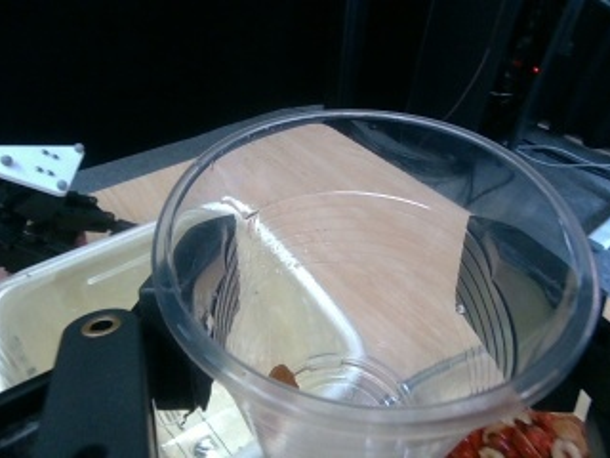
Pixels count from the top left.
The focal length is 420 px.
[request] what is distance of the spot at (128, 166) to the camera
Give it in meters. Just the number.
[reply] 1.483
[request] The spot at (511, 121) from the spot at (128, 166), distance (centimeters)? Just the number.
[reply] 154.2
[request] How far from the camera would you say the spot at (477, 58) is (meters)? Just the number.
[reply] 1.334
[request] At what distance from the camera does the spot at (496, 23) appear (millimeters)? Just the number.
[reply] 1249
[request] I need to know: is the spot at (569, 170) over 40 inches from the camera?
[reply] yes
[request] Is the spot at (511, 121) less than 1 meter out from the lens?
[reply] no
